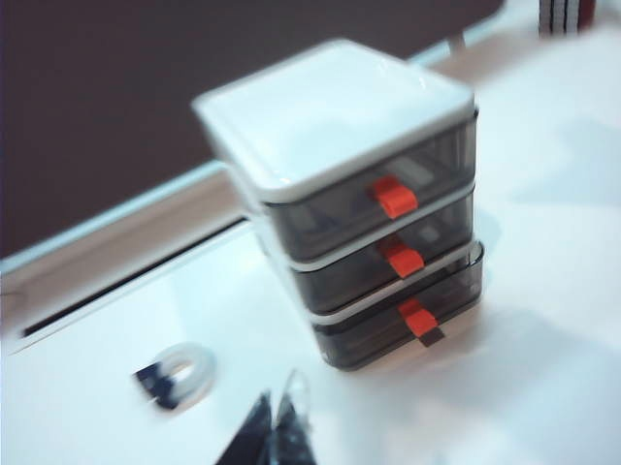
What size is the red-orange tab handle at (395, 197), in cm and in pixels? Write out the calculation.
Actual size ≈ 2.4 cm
Endpoints: (382, 177), (406, 213)
Apparent size = sqrt((406 - 382)^2 + (213 - 177)^2) = 43 px
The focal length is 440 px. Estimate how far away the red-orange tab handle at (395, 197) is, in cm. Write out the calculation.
Depth = focal length * actual size / apparent size = 440 * 2.4 / 43 = 24.6 cm
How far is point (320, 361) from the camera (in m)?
0.324
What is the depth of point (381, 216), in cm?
24.9
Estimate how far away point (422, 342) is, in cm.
31.5
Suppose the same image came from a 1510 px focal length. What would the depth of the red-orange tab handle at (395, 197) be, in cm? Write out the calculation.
Depth = focal length * actual size / apparent size = 1510 * 2.4 / 43 = 84.3 cm
